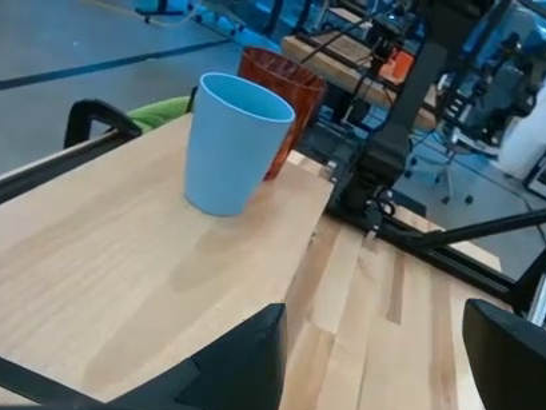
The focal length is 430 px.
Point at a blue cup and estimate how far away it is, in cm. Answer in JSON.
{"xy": [242, 114], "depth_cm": 32.1}
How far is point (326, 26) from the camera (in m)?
2.772
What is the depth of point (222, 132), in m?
0.330
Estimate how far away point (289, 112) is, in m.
0.368
